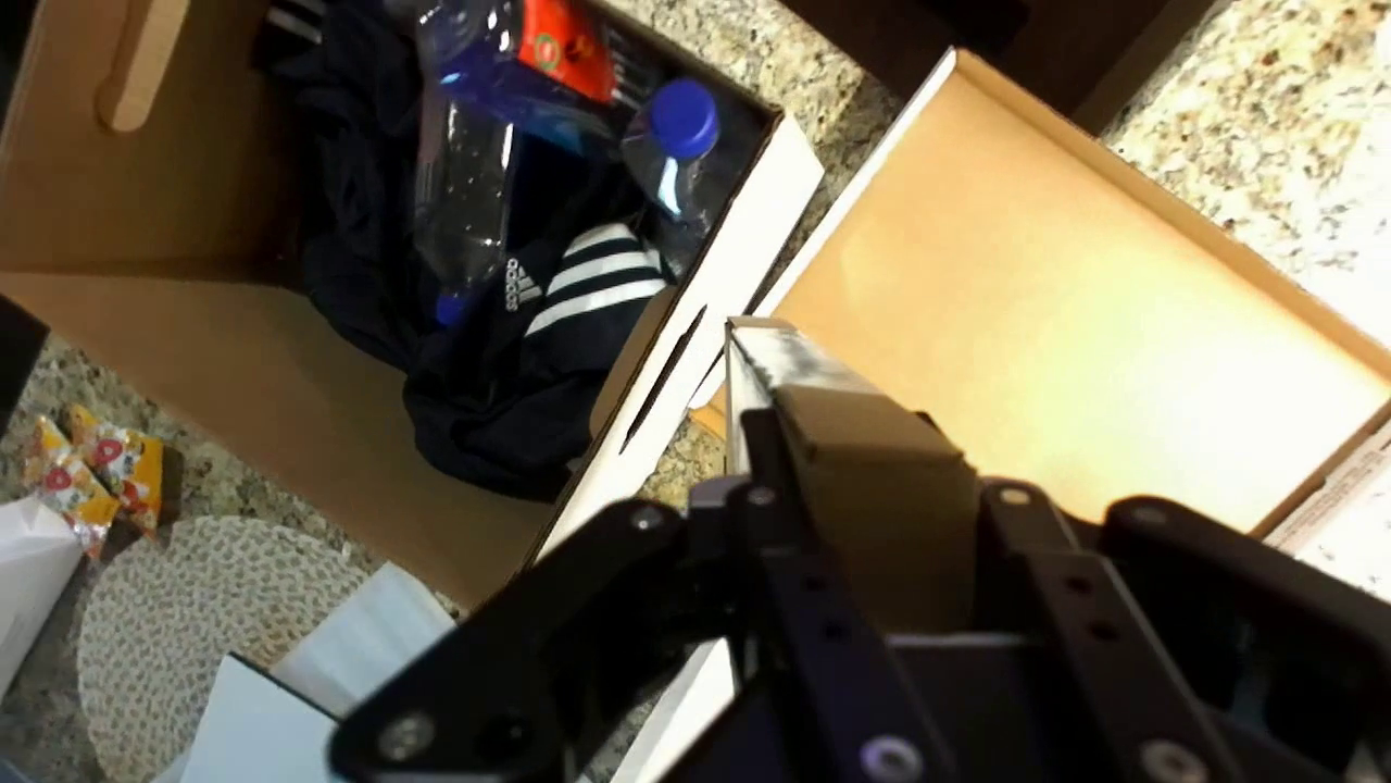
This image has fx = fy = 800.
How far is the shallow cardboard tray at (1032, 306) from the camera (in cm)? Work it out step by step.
Actual span: about 39.0 cm
Edge pixels: (857, 174), (1295, 488)
Span in the image = sqrt((1295 - 857)^2 + (488 - 174)^2) = 539 px
Distance = focal length * actual span / span in the image = 800 * 39.0 / 539 = 57.9 cm
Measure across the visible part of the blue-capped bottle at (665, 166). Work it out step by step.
Actual span: about 5.9 cm
Edge pixels: (622, 142), (727, 201)
Span in the image = sqrt((727 - 622)^2 + (201 - 142)^2) = 120 px
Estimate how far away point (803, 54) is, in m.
0.598
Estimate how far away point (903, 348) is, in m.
0.611
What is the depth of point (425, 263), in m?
0.509
